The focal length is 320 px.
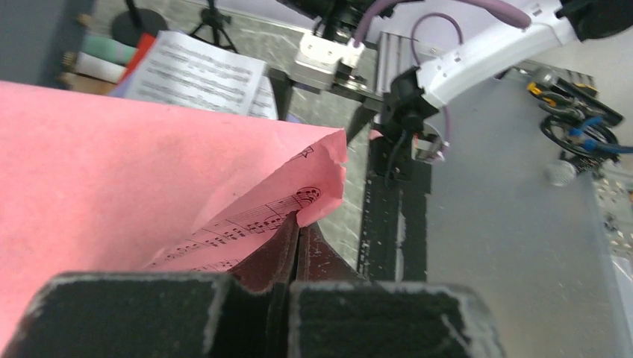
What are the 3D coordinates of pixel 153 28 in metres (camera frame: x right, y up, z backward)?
(-0.329, 0.309, -0.648)

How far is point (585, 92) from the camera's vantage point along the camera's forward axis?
0.773 metres

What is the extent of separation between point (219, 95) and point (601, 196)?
2.677ft

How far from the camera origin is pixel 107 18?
0.661 metres

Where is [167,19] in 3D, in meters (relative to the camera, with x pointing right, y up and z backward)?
(-0.319, 0.350, -0.688)

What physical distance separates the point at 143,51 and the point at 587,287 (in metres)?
0.921

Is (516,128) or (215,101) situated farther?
(516,128)

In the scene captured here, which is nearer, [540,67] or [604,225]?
[604,225]

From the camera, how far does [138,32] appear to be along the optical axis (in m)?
0.633

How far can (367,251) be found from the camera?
1.796ft

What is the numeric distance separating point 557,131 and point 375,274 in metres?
0.543

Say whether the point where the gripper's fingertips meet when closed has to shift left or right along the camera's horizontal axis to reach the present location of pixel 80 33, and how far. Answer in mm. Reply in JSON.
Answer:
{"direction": "left", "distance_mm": 206}

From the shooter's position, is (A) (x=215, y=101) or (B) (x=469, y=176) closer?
(A) (x=215, y=101)

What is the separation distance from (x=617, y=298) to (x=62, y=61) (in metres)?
0.891

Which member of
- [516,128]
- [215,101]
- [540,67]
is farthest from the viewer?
[540,67]

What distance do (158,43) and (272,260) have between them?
0.622 metres

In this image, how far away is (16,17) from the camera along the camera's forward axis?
9.98 inches

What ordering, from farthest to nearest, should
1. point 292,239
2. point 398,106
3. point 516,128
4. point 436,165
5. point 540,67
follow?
point 540,67 > point 516,128 > point 436,165 > point 398,106 > point 292,239

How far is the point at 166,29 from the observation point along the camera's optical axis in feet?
2.176

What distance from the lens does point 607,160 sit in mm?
725

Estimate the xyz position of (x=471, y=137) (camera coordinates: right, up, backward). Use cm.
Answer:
(33.4, 9.3, -68.7)

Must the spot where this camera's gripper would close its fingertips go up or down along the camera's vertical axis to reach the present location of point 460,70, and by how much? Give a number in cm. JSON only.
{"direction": "up", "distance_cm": 17.8}

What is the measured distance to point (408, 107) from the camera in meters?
0.527

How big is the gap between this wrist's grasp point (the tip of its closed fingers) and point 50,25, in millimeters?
273

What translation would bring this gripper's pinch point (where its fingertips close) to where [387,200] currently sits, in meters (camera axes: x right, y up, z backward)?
(0.137, -0.018, -0.443)

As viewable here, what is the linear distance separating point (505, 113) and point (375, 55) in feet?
1.078

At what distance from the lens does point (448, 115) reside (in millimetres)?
701
